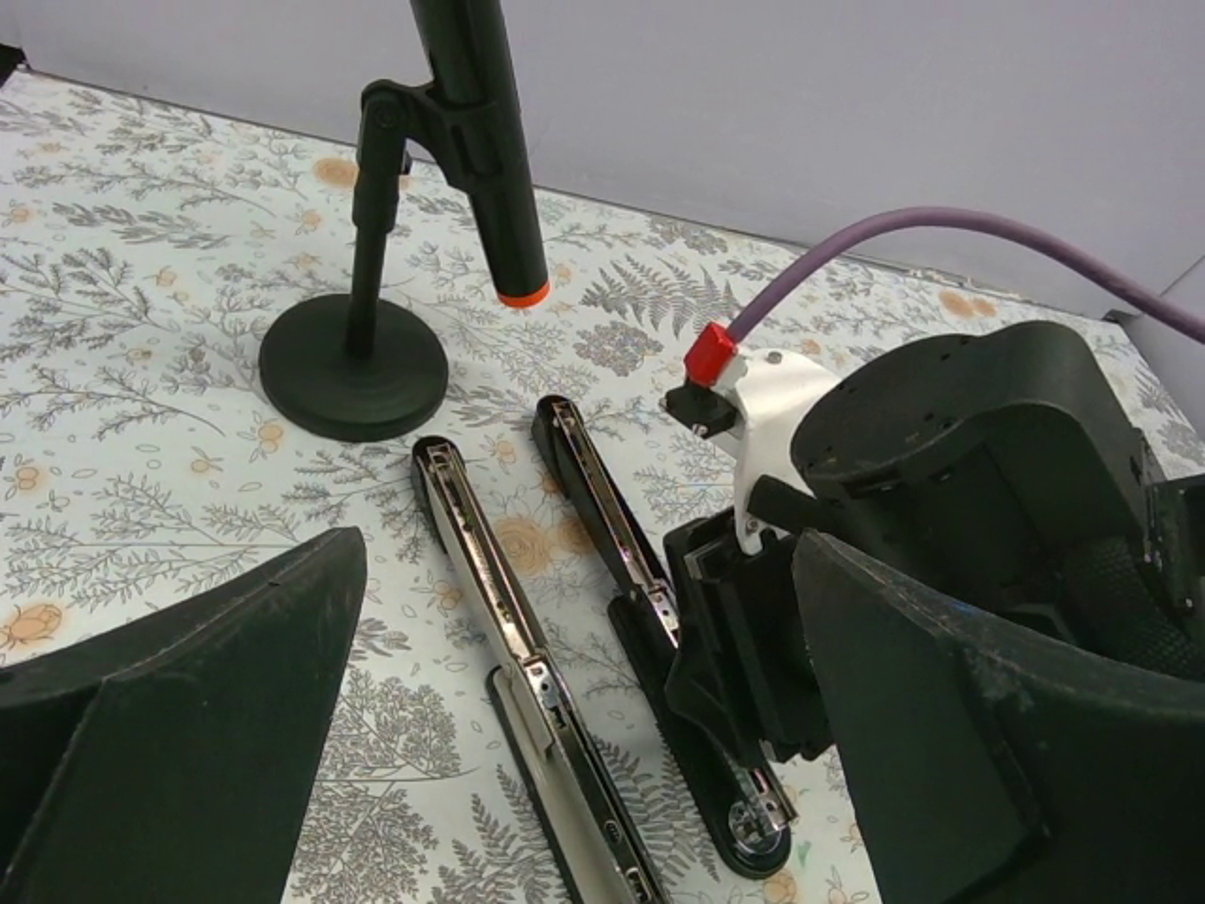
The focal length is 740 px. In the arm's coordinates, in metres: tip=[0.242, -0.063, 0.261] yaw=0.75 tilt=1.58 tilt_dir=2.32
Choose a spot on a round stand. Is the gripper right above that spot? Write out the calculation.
Round stand: at (349, 400)
Spot straight below the gripper: (409, 831)
Offset right in the image ≈ -0.073 m
Offset up in the image ≈ 0.224 m
Image right, in the arm's axes = (cos(yaw), sin(yaw)) = (cos(0.75), sin(0.75)) = (0.732, 0.682)
Image up, in the arm's axes = (-sin(yaw), cos(yaw)) = (-0.682, 0.732)
Move = offset right × image right + offset up × image up = -0.073 × (0.732, 0.682) + 0.224 × (-0.682, 0.732) = (-0.206, 0.114) m
Goal = tip + move = (0.242, -0.063) + (-0.206, 0.114) = (0.036, 0.051) m
Length of the move = √((-0.206)² + 0.114²) = 0.235 m
Lined up (within 0.02 m)? 0.235 ≥ 0.02, so no
